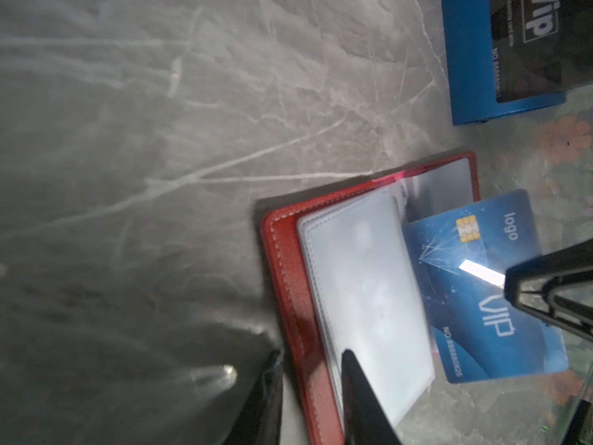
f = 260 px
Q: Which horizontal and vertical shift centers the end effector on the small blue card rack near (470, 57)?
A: Needs 0.092 m to the right and 0.095 m up to point at the small blue card rack near (470, 57).
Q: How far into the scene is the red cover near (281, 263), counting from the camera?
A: About 0.094 m from the camera.
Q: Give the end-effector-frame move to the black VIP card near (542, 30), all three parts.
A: The fingertips need to go 0.128 m to the right, 0.108 m up and 0.114 m forward.
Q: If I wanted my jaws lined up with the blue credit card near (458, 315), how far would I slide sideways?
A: 0.068 m to the right, more or less.
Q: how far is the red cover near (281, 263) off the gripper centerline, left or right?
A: Close to 0.013 m to the left.
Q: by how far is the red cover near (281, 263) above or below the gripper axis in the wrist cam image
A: Move 0.031 m up.
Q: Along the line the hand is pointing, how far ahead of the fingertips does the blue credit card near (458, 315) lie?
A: 0.030 m from the fingertips.
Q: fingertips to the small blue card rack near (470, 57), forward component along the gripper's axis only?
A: 0.119 m.
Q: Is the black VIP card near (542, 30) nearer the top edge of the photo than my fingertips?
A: Yes.
